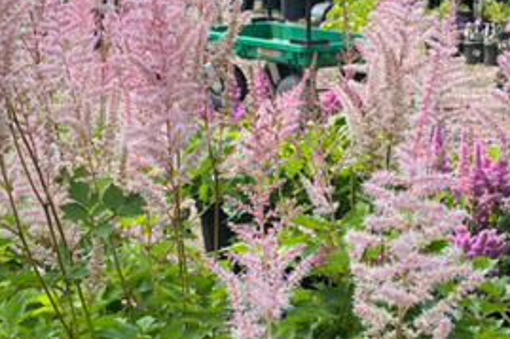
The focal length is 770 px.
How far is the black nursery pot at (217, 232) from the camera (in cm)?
539.8
